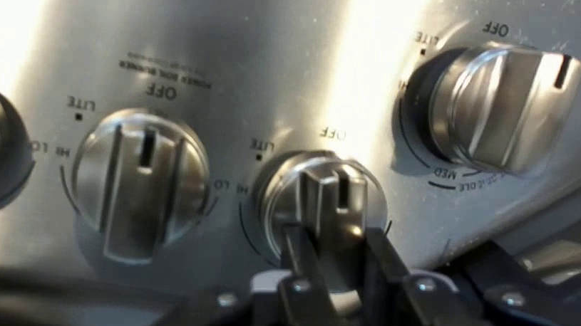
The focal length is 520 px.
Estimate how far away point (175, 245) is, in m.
0.19
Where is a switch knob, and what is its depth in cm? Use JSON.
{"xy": [142, 174], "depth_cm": 13.9}
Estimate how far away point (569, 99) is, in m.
0.15
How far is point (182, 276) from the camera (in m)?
0.20
